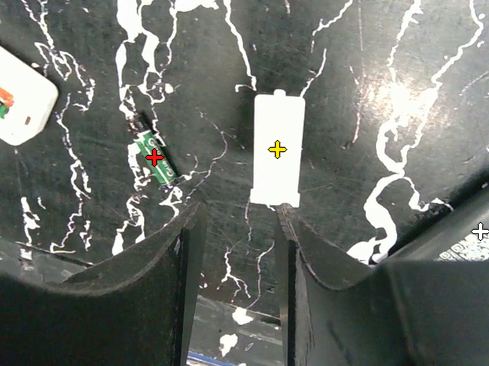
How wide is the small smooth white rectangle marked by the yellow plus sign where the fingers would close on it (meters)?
0.025
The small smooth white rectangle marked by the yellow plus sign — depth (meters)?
0.189
